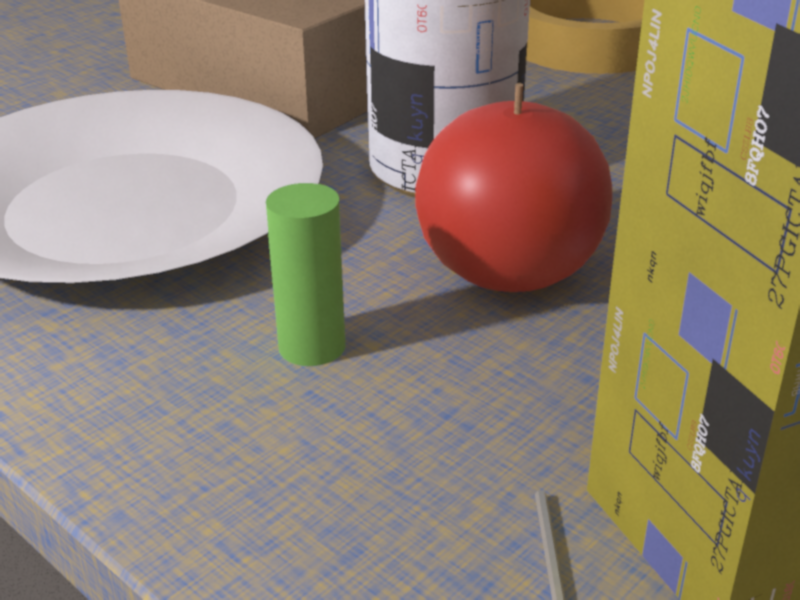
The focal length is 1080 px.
**Question:** how big is the cylinder located at <307, 272> lengthwise
Roughly is fine.
**Answer:** about 60 mm

**Question:** For a two-finger grasp, how wide is the cylinder located at <307, 272>? Roughly is fine.
**Answer:** about 22 mm

**Question:** I want to know how far the roll of tape is from the camera. Roughly is fine.
**Answer:** about 559 mm

**Question:** Depth of the cylinder located at <307, 272> from the viewer? Roughly is fine.
**Answer:** about 340 mm

